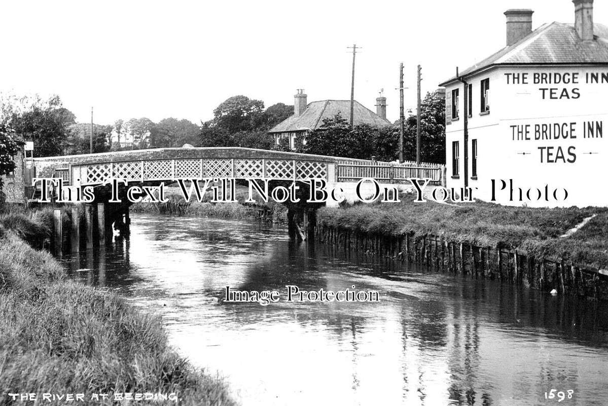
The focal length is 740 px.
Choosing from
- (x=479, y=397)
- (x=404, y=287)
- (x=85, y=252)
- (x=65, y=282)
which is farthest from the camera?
(x=85, y=252)

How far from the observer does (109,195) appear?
43312mm

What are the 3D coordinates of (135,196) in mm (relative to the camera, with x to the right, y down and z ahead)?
(-11862, -482, 51844)

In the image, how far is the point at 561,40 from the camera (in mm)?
31312

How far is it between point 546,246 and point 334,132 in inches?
1426

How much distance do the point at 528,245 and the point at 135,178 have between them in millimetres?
21698

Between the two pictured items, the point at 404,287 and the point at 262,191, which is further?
the point at 262,191

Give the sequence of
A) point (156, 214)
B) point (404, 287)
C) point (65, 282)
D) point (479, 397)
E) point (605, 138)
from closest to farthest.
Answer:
point (479, 397) < point (65, 282) < point (404, 287) < point (605, 138) < point (156, 214)

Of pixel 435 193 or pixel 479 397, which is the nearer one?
pixel 479 397

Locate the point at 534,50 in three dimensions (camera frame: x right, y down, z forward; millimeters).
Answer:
(9677, -6391, 30859)

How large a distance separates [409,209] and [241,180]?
43.1 feet

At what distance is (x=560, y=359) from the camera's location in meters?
15.1

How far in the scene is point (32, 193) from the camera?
36.9 metres

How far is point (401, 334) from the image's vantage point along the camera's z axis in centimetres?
1736

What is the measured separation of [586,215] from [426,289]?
260 inches

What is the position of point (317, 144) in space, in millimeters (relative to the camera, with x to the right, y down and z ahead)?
(1073, -4550, 57656)

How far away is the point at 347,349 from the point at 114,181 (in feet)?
88.1

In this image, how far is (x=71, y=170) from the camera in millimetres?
37656

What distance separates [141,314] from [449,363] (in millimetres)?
6639

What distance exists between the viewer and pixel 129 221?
160ft

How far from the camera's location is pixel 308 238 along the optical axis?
139ft

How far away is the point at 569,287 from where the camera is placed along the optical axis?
21.2 meters
